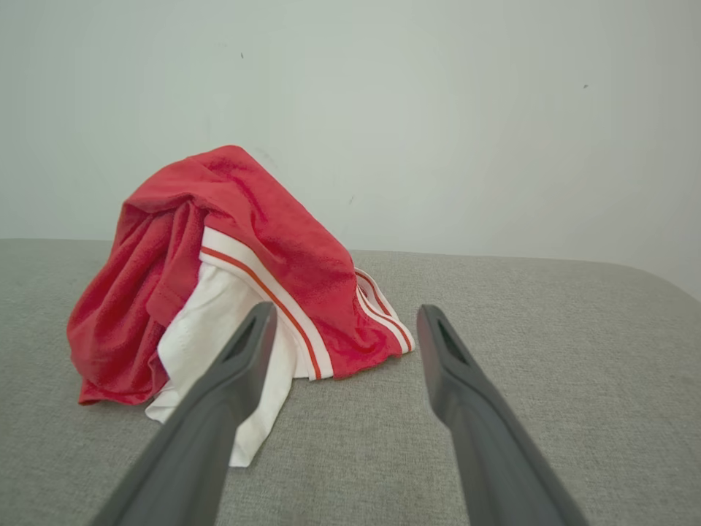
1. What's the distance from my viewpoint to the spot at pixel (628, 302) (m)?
Around 0.337 m.
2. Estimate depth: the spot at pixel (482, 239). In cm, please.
The spot at pixel (482, 239) sits about 67.4 cm away.
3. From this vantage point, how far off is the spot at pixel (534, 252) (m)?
The depth is 0.674 m.
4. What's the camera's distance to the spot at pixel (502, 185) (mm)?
The camera is 625 mm from the spot at pixel (502, 185).
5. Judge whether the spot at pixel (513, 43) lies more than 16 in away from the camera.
Yes.
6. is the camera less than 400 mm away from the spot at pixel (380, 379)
Yes.
